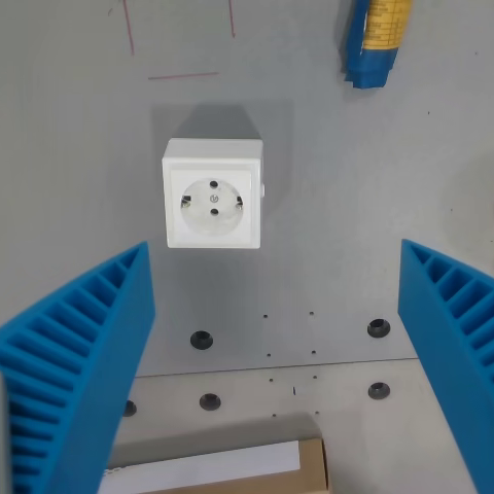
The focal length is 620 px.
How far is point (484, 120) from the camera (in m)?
0.424
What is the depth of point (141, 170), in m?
0.436
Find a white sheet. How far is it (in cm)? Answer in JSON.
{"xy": [219, 468], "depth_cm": 52.6}
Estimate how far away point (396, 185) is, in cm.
44.3
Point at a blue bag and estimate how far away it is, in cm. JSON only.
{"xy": [374, 39], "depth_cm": 36.7}
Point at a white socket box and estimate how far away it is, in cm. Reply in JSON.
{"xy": [213, 193], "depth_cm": 40.6}
